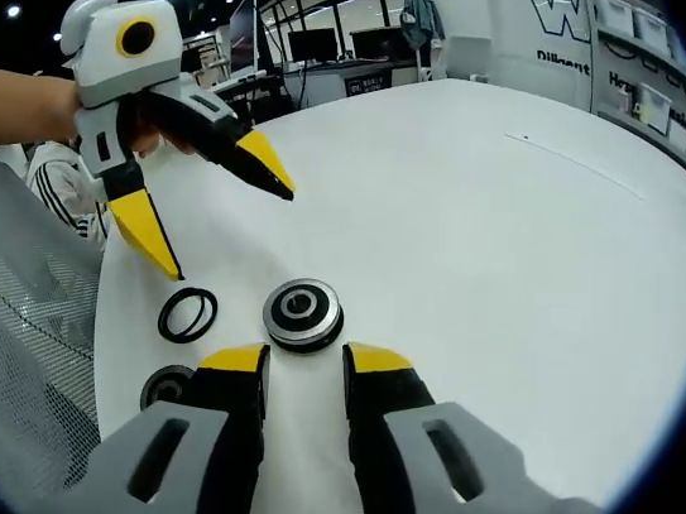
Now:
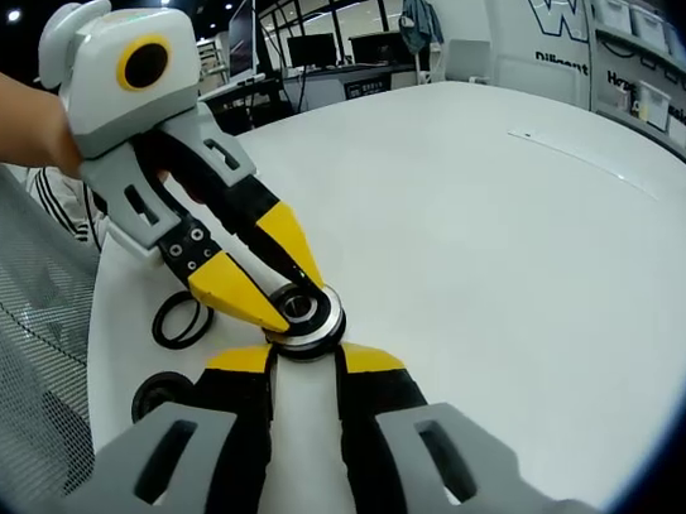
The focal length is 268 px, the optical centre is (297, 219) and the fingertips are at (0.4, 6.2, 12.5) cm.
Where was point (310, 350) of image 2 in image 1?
[309, 344]
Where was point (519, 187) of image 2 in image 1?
[515, 190]
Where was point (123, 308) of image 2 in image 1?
[129, 302]
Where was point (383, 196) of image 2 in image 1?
[381, 196]
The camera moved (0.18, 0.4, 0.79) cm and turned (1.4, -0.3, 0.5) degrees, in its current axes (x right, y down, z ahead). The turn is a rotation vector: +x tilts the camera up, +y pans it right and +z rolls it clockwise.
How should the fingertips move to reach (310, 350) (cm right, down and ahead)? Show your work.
Same point in image 1: (309, 344)
Lens distortion: small
Corrected for the turn = (309, 344) rotated by (-1.4, 0.3, -0.5) degrees = (312, 352)
Disparity in x = 312 - 310 = 2 px, too small to triangulate
Estimated depth ~ 11.6 cm
Right of the camera ~ 0.6 cm
Down from the camera ~ 6.2 cm
Offset = (right, down, depth) - fingertips = (0.6, 6.2, 11.6) - (0.4, 6.2, 12.5) = (0.2, 0.0, -0.9) cm
Would the fingertips close on that exact spot? yes
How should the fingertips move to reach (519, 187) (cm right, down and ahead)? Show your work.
Same point in image 1: (515, 190)
Lens distortion: too large to triangulate
Estimated depth ~ 19.3 cm
Right of the camera ~ 21.7 cm
Down from the camera ~ -3.1 cm
Offset = (right, down, depth) - fingertips = (21.7, -3.1, 19.3) - (0.4, 6.2, 12.5) = (21.3, -9.3, 6.8) cm
Would the fingertips close on that exact spot? no
